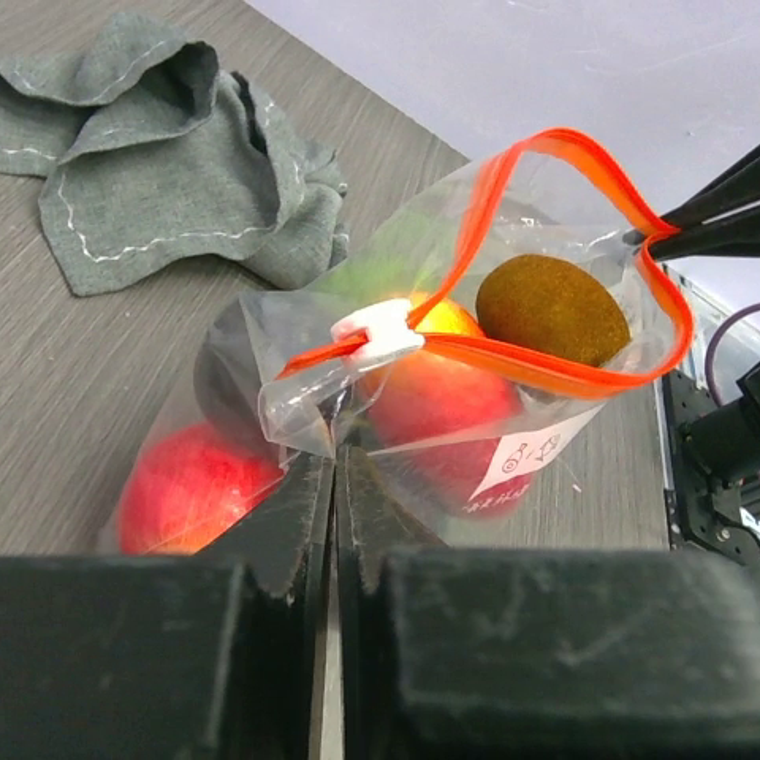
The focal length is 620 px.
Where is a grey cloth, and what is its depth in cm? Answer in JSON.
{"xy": [167, 157], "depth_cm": 41.1}
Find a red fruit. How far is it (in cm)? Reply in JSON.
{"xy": [193, 483], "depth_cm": 24.2}
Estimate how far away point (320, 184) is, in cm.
46.9
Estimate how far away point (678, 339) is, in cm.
22.9
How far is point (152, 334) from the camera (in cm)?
36.3
